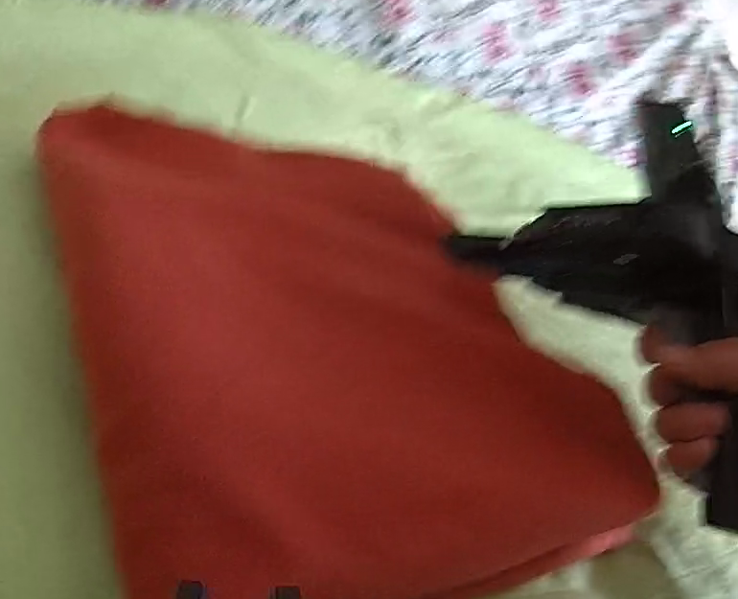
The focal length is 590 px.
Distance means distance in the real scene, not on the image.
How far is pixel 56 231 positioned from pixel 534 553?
0.274 meters

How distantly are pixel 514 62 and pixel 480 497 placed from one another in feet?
2.252

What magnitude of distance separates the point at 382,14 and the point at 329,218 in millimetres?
441

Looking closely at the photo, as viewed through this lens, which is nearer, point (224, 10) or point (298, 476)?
point (298, 476)

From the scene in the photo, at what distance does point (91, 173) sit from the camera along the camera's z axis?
301mm

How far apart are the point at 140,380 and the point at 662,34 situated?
0.974 m

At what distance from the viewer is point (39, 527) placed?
0.539 ft

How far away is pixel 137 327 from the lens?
0.222m

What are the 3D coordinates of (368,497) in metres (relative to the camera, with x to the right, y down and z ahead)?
(0.001, 0.071, 0.206)

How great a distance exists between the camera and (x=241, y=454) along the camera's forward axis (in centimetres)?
19.5

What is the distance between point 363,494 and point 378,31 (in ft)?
2.008

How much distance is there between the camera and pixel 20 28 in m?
0.457

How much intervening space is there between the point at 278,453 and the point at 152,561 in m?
0.060

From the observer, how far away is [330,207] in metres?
0.355

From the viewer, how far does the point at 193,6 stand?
23.02 inches

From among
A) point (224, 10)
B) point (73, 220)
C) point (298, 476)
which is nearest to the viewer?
point (298, 476)

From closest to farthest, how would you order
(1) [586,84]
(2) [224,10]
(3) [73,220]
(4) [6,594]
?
(4) [6,594], (3) [73,220], (2) [224,10], (1) [586,84]

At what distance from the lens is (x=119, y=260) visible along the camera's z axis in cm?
24.9

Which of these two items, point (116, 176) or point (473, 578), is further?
point (116, 176)

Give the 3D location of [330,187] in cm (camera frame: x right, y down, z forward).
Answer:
(-2.3, -7.2, 37.6)

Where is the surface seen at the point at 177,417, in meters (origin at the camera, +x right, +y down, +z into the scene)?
(-0.067, 0.040, 0.196)

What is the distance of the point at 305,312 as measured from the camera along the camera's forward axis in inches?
10.74

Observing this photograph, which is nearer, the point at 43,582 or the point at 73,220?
the point at 43,582
